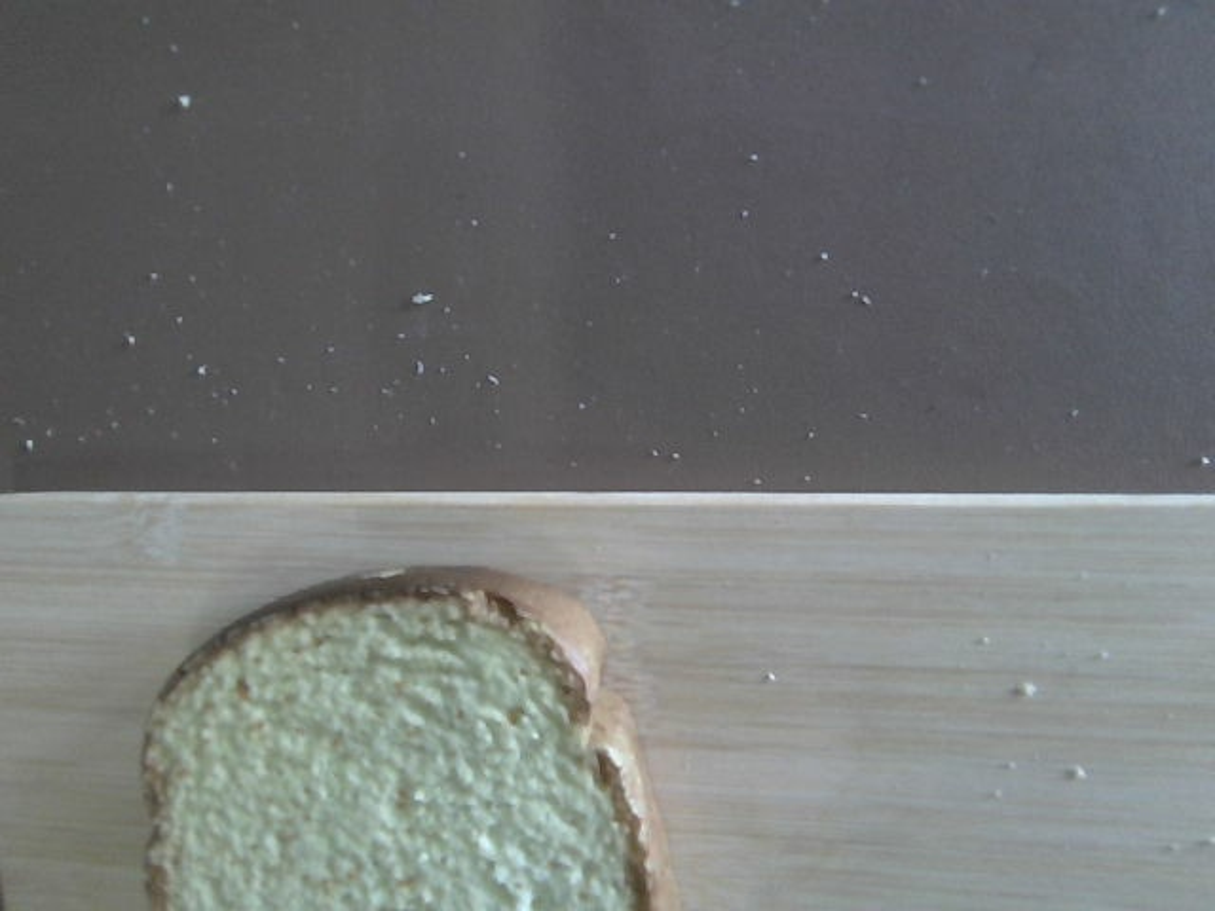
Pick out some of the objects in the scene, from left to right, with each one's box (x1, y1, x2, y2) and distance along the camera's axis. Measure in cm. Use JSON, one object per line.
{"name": "wooden cutting board", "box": [0, 493, 1215, 911], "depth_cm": 18.9}
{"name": "bread slice", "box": [142, 567, 678, 911], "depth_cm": 18.3}

